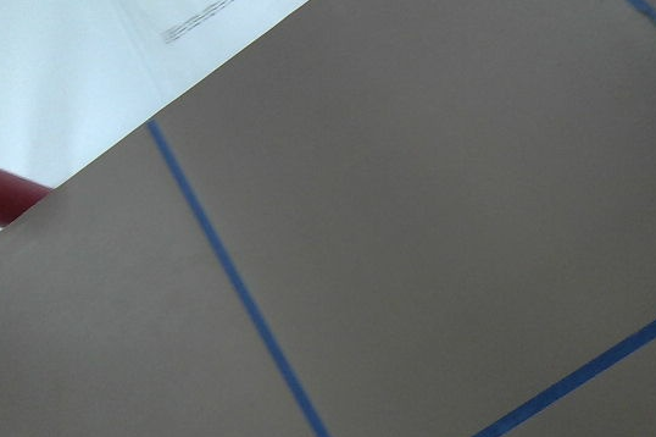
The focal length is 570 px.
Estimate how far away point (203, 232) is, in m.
0.52
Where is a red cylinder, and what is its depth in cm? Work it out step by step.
Position in the image: (12, 194)
Endpoints: (3, 224), (21, 177)
Size in pixels = √((21 - 3)² + (224 - 177)²) = 50 px
True size ≈ 5.3 cm
Distance from the camera = focal length · true size / size in pixels = 570 · 5.3 / 50 = 60.4 cm
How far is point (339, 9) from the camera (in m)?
0.53
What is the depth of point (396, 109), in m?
0.49
